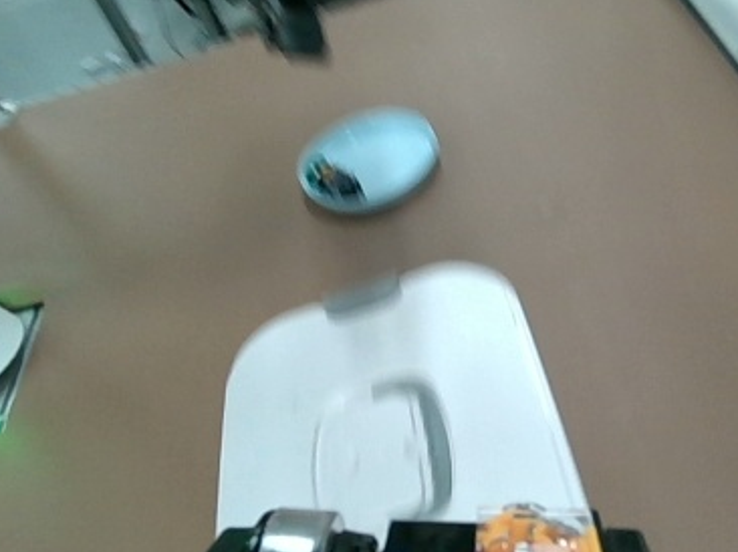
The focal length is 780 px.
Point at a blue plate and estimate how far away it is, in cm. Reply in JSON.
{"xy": [378, 156], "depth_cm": 102.5}
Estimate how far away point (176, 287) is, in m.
0.943
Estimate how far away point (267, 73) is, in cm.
127.7
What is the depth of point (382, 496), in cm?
66.0
